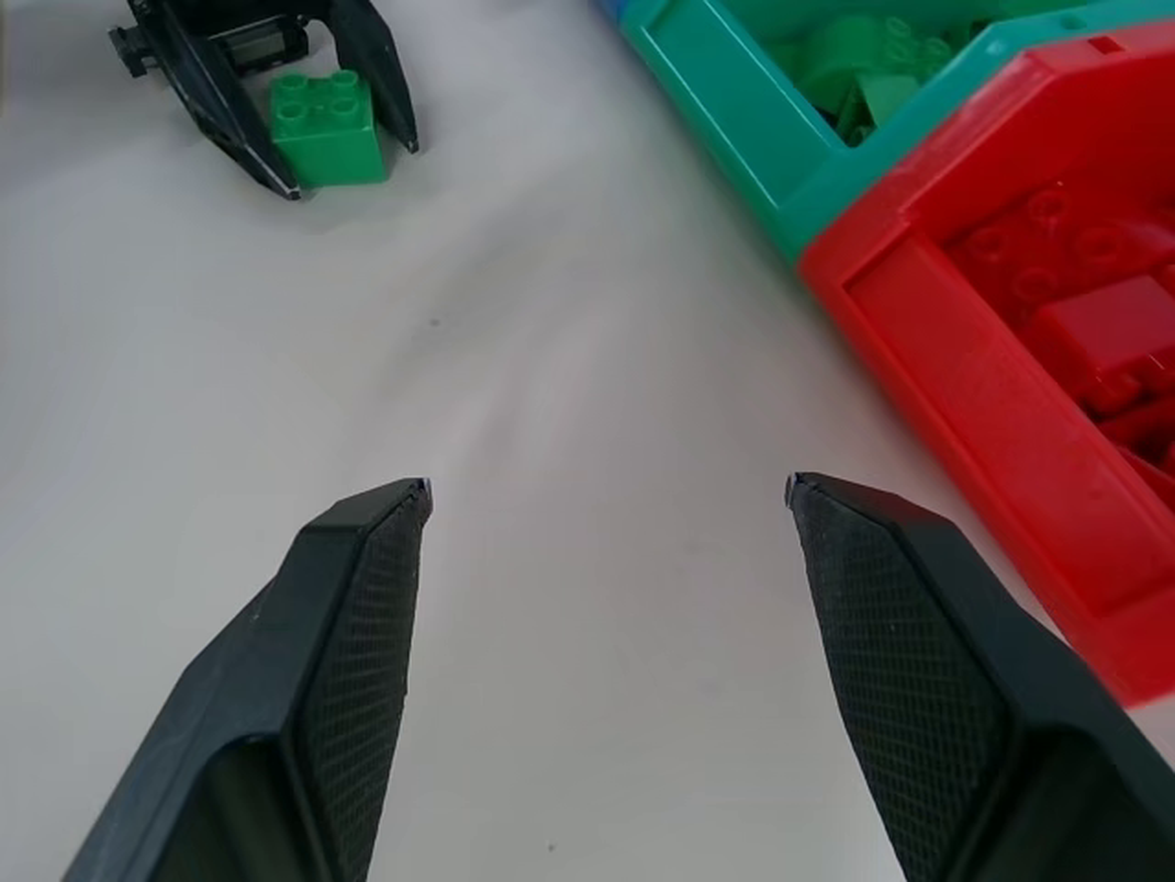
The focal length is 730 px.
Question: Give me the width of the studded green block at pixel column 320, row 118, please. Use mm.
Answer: ~32 mm

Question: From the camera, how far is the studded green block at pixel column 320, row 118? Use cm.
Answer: ~22.6 cm

